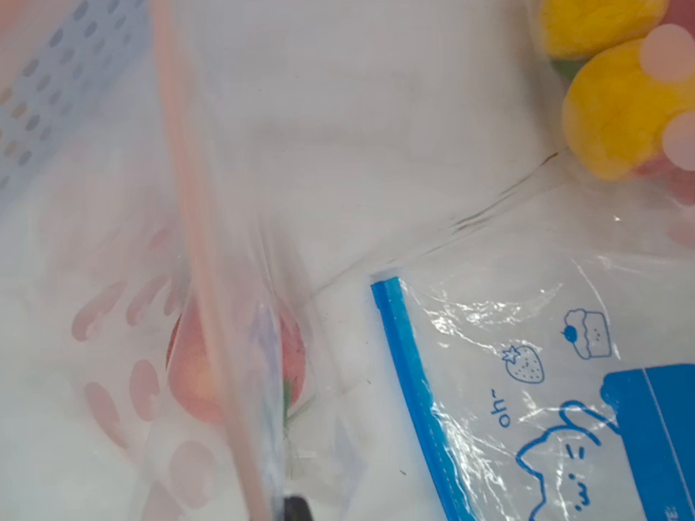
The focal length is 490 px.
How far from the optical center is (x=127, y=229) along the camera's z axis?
237mm

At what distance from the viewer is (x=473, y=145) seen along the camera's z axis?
0.943 feet

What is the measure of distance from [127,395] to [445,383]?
0.17m

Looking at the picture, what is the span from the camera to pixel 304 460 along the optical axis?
25.2 centimetres

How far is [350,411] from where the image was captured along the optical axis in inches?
10.21

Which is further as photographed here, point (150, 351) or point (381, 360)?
point (381, 360)

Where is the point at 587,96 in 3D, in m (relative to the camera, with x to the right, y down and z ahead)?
(0.113, -0.074, 0.252)

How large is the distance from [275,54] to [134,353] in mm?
168

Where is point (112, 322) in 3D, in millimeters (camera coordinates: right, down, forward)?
(-121, 29, 232)

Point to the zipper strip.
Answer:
[201,176]

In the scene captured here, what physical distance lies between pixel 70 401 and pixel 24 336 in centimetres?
3.8

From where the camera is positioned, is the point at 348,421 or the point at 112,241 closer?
the point at 112,241

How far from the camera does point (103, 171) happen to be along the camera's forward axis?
0.772 feet

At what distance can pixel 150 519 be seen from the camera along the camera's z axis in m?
0.23

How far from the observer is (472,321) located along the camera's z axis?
0.28 m

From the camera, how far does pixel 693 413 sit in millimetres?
241

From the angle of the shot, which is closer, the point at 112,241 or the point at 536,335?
the point at 112,241

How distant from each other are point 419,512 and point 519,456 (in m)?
0.06
